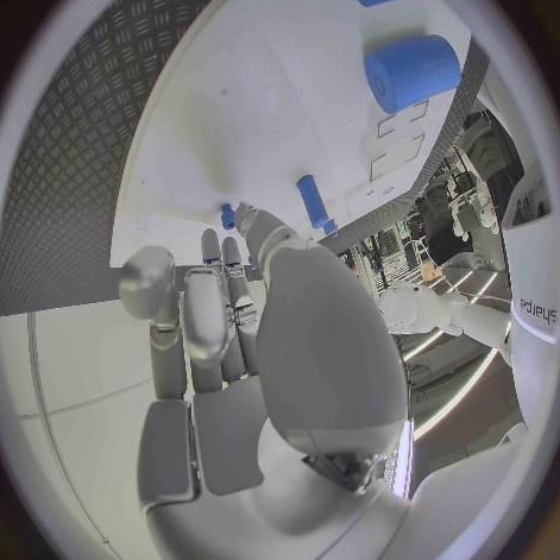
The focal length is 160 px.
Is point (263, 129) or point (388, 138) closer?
point (263, 129)

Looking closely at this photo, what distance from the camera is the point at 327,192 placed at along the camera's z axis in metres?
0.181

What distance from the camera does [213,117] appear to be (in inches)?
2.50

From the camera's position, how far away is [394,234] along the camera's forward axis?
228.4 cm

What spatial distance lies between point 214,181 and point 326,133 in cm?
9.1

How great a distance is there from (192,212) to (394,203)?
445 mm

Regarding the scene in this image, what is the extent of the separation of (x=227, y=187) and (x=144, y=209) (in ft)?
0.220

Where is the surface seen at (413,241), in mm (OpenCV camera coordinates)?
(2527, -569, 2373)

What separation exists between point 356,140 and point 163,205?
6.65 inches

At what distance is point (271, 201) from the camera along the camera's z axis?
15.6 centimetres

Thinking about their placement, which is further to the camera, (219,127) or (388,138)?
(388,138)

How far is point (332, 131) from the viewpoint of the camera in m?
0.100

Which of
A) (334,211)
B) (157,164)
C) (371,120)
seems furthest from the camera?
(334,211)

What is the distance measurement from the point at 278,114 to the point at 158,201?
9.7 centimetres

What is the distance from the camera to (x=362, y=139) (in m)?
0.113

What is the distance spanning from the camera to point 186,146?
7.0 cm

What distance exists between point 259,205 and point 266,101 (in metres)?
0.090

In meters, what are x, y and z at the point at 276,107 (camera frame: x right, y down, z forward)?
(-0.001, -0.081, 0.072)

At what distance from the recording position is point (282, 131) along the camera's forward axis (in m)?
0.088

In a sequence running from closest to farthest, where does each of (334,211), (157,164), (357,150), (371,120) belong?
(157,164)
(371,120)
(357,150)
(334,211)

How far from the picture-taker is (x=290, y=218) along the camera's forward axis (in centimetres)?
21.0

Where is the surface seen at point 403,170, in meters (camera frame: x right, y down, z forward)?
(0.192, -0.134, 0.180)
